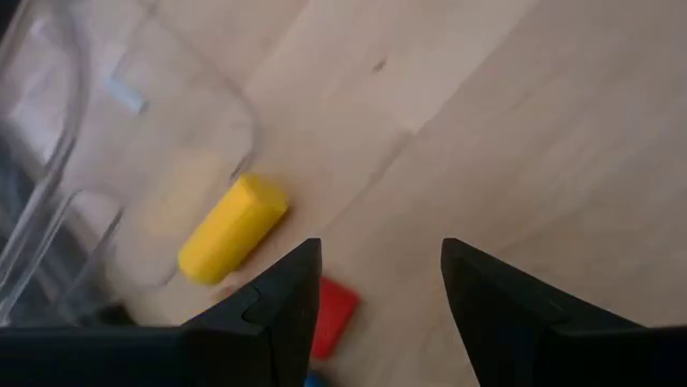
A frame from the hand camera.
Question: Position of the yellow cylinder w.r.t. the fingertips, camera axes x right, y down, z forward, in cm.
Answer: [-5.6, -1.4, 5.8]

